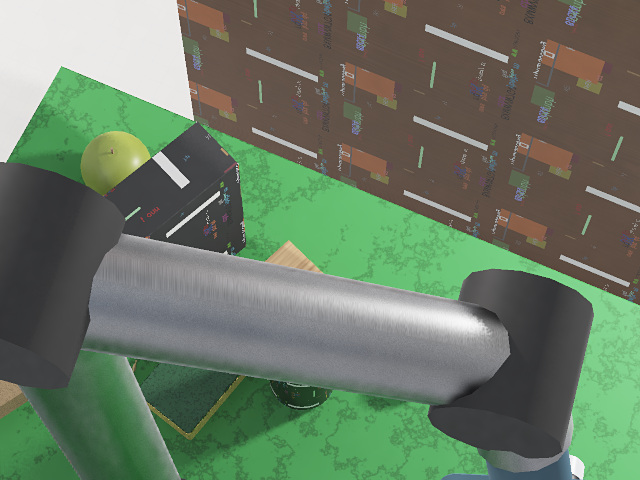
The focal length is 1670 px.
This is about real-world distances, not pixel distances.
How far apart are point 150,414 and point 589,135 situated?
37.32 inches

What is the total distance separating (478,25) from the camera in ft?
6.147

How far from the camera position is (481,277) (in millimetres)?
1074

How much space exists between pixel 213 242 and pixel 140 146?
0.141 meters

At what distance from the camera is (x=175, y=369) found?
1.642 meters

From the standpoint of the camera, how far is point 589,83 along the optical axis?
1.881m

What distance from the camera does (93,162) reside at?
1.691 m

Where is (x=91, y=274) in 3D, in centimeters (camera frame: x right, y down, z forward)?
(-12.2, 1.8, 89.3)

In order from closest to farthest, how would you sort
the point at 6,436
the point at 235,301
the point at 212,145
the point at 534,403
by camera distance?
the point at 235,301 → the point at 534,403 → the point at 212,145 → the point at 6,436

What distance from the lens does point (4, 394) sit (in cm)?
162.9

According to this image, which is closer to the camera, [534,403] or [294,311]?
[294,311]

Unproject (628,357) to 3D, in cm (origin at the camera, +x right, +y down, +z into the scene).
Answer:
(31.1, 11.8, 168.1)

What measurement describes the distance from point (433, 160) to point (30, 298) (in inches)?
55.54

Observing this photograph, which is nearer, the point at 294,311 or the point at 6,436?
the point at 294,311

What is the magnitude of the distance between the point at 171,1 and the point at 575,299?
168.0 centimetres

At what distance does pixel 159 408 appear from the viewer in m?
1.627

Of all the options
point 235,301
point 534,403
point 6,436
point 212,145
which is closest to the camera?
point 235,301

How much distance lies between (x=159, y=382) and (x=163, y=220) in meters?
0.202

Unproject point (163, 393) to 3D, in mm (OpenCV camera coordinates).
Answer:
(-153, 150, 1632)

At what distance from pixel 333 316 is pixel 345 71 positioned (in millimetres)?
1170

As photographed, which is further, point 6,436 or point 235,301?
point 6,436

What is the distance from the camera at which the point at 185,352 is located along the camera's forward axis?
0.939 meters

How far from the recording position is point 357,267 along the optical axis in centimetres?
171.6
